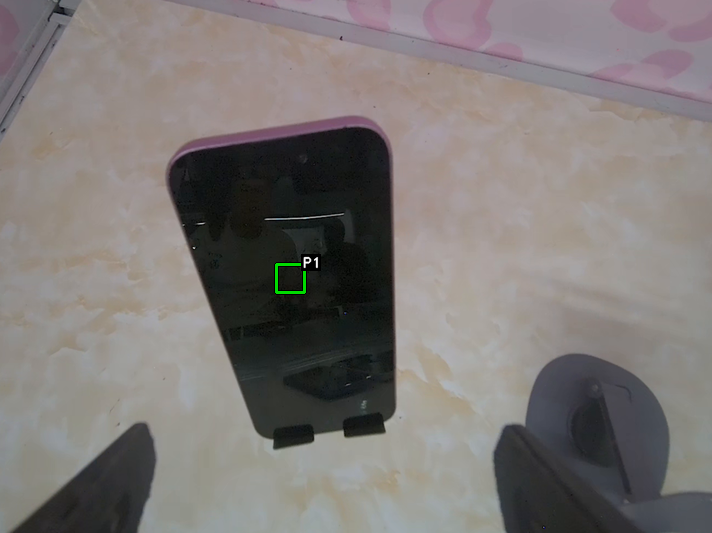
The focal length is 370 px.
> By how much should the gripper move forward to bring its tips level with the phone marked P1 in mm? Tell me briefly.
Looks like 53 millimeters.
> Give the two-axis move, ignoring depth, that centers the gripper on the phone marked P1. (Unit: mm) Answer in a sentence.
Jog 11 millimeters to the left and 15 millimeters up.
